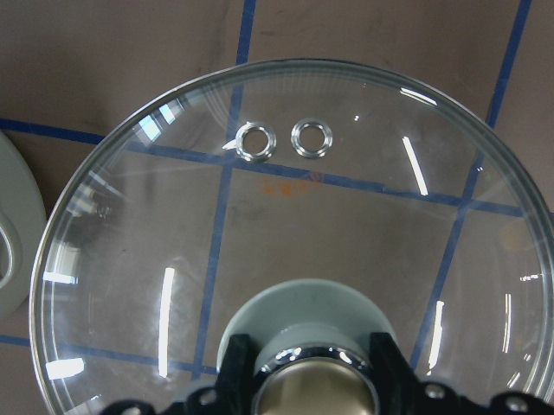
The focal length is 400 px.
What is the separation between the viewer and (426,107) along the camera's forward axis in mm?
170

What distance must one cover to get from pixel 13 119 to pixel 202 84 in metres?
0.305

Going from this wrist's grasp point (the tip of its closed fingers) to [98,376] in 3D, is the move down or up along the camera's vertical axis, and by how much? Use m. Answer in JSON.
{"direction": "down", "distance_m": 0.022}

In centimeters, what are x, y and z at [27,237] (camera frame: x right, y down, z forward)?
(-22.8, 2.9, 35.6)

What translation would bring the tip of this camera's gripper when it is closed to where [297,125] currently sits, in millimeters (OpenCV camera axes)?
(-4, -98, 31)

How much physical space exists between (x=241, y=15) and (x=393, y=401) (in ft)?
1.074

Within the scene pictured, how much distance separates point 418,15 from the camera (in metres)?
0.350

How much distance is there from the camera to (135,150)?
172 mm

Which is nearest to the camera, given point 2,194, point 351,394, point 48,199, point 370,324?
point 351,394

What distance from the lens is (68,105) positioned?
1.211 feet

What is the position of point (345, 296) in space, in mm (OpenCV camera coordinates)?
(23, 34, 147)

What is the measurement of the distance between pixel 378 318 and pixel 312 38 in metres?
0.282

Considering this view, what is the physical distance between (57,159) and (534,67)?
17.82 inches

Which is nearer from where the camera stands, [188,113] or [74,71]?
[188,113]

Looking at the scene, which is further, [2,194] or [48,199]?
[48,199]

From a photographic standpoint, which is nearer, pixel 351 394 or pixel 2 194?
pixel 351 394

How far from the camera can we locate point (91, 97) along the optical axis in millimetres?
367

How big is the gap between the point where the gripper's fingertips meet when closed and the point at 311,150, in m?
0.102

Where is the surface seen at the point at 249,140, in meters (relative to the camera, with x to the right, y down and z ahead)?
(-0.016, -0.031, 0.195)

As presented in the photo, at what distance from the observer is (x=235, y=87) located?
167 mm

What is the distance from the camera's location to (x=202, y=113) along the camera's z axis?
0.568 ft

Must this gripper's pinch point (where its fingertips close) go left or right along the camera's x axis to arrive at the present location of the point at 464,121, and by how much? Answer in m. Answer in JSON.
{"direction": "right", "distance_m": 0.066}

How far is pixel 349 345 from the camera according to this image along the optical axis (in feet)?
0.444

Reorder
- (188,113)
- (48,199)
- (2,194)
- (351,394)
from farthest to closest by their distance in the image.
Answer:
1. (48,199)
2. (2,194)
3. (188,113)
4. (351,394)

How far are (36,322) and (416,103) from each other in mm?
187

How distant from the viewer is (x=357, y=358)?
0.427 ft

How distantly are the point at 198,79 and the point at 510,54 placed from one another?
322 millimetres
